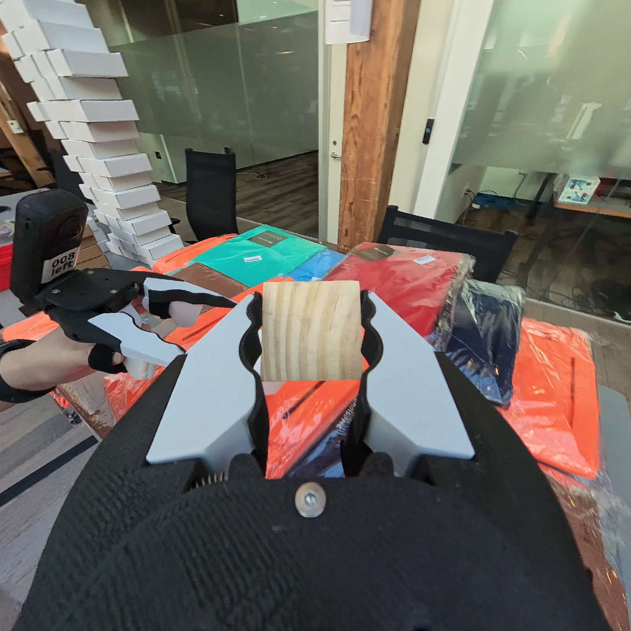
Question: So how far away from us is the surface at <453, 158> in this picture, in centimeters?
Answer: The surface at <453, 158> sits about 201.7 cm away.

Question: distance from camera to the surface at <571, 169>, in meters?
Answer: It's roughly 1.720 m from the lens.

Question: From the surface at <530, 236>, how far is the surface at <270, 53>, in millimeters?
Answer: Around 3349 mm.

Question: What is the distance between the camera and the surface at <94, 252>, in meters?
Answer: Roughly 1.005 m from the viewpoint.

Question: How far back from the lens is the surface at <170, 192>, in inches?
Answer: 185.6 in, roughly.

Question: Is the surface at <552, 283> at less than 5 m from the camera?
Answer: yes

